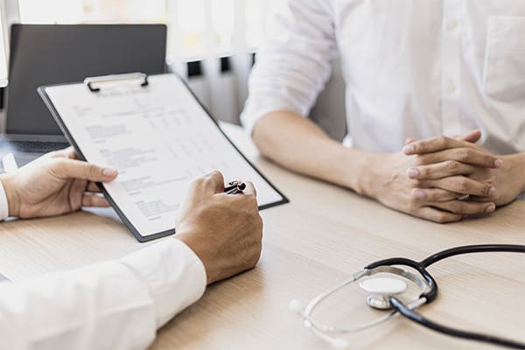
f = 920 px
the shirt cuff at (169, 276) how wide Maybe 7.5 cm.
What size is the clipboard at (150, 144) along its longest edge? I'd put the clipboard at (150, 144) at 35.9 cm.
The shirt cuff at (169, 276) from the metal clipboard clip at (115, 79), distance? Estimated: 45.4 cm.
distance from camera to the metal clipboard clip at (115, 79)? 134.9 cm, roughly.
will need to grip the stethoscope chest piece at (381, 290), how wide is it roughly 4.4 cm
